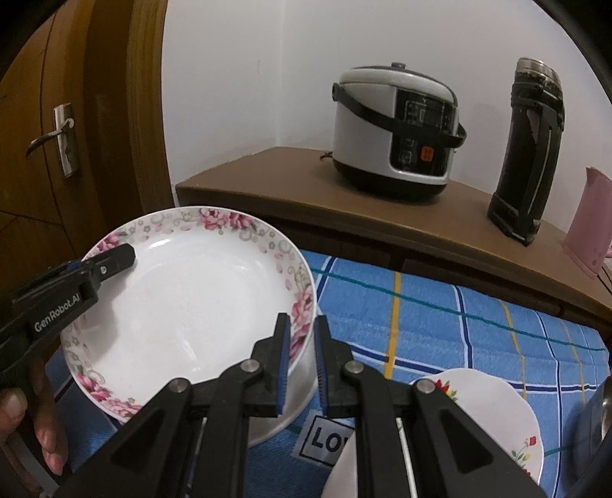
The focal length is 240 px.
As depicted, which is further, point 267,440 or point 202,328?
point 202,328

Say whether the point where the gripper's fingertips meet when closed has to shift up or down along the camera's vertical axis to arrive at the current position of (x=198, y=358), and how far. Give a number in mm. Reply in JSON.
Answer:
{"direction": "down", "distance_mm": 25}

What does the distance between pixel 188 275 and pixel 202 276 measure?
0.040 feet

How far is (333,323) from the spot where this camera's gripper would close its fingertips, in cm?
7.6

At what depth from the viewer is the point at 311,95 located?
0.529m

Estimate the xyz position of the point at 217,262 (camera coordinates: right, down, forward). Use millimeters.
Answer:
(-65, 0, 179)

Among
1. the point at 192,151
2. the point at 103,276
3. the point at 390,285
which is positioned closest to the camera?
the point at 103,276

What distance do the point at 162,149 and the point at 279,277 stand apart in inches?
11.75

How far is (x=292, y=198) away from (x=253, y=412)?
0.275m

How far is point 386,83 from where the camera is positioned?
0.220 meters

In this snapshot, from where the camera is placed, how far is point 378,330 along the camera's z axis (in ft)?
0.624

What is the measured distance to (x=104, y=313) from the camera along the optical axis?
12.6 centimetres

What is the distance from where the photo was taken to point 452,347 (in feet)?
0.560

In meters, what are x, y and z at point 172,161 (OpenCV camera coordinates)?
(-0.211, -0.169, 0.324)

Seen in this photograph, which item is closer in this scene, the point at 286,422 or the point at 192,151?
the point at 286,422

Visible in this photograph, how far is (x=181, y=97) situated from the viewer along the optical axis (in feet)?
0.919

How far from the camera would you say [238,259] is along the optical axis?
0.592 ft

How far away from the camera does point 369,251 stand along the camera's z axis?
295 millimetres

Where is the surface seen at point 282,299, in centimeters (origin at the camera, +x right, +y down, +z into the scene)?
(-1.1, 2.5, 15.6)

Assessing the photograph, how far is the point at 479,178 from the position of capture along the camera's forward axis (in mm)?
476

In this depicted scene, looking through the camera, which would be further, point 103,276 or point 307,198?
point 307,198

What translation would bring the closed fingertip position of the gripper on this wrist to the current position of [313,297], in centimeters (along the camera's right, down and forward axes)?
(0.7, -1.6, 0.2)

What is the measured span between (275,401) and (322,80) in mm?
689

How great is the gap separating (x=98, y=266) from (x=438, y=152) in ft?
1.292

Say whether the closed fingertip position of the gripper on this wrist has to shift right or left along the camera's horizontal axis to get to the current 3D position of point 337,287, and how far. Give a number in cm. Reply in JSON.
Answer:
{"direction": "right", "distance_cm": 3.8}

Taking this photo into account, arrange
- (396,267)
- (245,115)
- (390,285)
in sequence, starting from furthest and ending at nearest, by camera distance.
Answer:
(245,115) > (396,267) > (390,285)

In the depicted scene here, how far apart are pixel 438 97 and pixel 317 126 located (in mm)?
420
